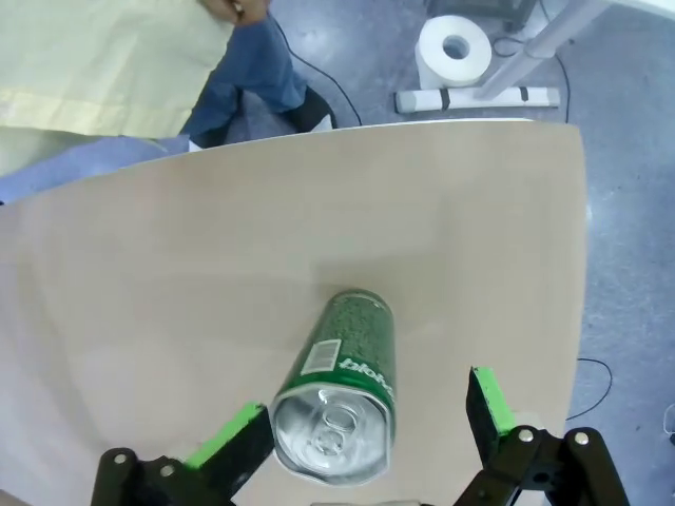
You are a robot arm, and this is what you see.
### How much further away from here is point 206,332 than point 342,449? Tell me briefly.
Looks like 14.5 centimeters.

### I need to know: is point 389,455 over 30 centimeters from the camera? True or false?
False

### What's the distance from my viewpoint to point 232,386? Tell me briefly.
29.1 centimeters or so.

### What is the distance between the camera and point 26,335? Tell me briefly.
Point 26,335 sits about 32.0 centimeters away.

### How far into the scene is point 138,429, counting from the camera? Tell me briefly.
I'd estimate 31.9 centimeters.

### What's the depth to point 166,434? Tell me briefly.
31.5 centimeters from the camera.

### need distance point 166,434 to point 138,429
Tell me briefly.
It comes to 3.4 centimeters.

